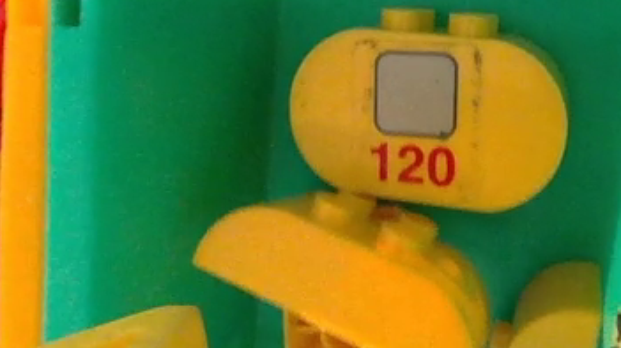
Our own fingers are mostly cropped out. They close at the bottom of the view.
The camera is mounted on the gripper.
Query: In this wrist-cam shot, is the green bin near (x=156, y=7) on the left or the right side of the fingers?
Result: My answer: left.
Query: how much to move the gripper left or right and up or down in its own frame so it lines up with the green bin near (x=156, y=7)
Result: Shift 51 millimeters left and 24 millimeters up.
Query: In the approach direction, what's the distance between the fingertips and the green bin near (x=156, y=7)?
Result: The green bin near (x=156, y=7) is 65 millimeters ahead.
